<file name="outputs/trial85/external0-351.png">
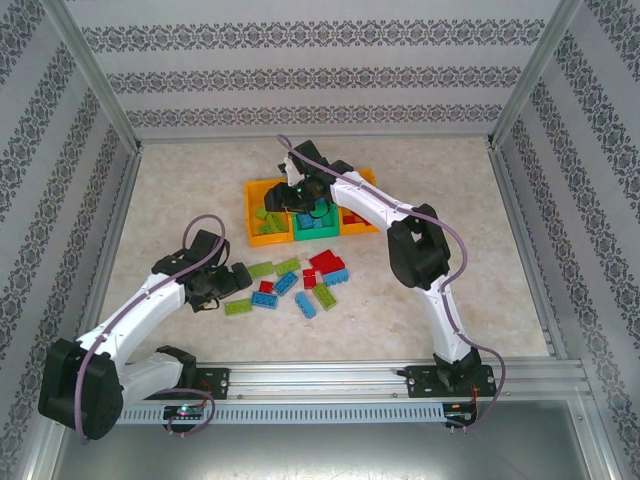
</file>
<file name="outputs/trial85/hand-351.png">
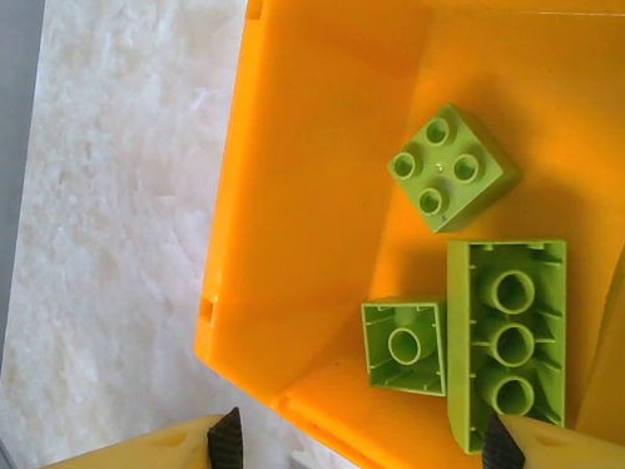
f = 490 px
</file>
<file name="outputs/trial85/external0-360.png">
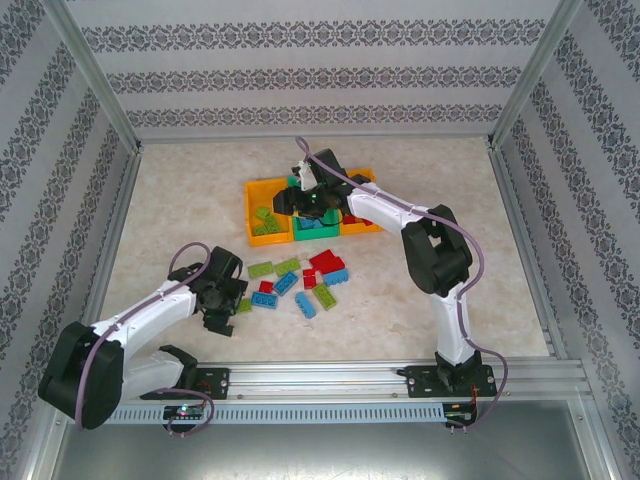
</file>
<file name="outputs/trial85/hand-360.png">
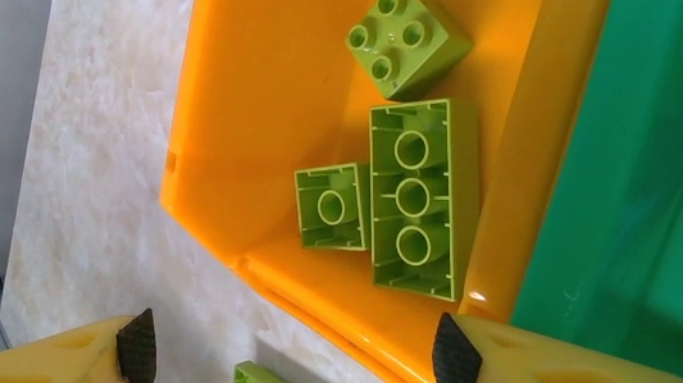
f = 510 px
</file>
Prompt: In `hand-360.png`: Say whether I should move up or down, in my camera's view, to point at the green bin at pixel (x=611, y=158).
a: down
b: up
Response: b

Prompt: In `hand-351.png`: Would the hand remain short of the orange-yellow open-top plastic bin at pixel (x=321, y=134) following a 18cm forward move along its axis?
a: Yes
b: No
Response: b

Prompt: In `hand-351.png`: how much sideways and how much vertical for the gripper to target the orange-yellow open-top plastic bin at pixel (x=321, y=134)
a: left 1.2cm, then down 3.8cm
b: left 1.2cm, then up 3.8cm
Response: b

